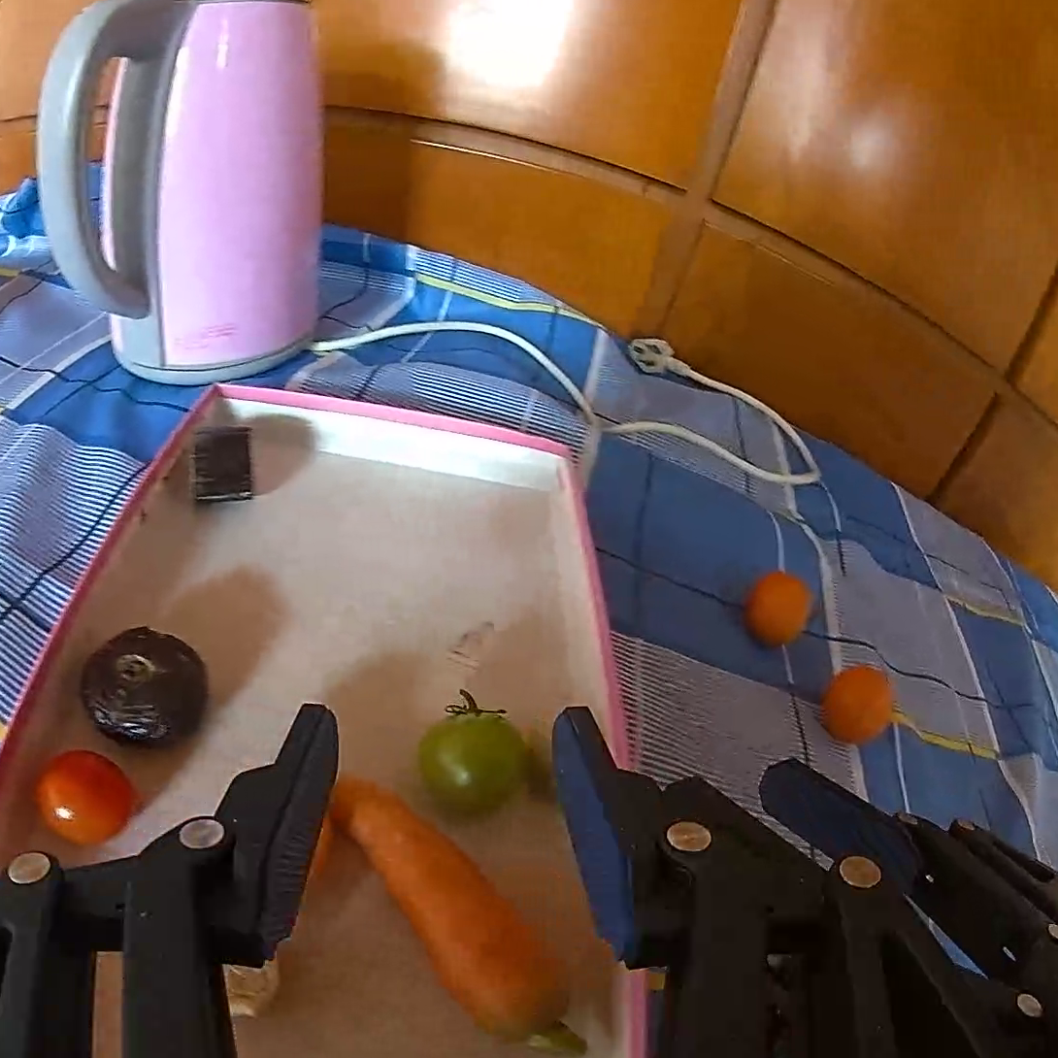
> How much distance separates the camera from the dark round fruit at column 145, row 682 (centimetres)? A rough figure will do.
17 cm
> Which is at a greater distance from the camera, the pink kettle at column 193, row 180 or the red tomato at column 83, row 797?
The pink kettle
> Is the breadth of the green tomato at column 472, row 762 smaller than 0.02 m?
Nope
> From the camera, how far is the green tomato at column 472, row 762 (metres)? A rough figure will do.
0.17 m
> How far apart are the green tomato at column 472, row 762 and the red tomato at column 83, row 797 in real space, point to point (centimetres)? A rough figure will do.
12 cm
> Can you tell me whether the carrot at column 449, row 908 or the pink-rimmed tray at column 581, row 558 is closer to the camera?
The carrot
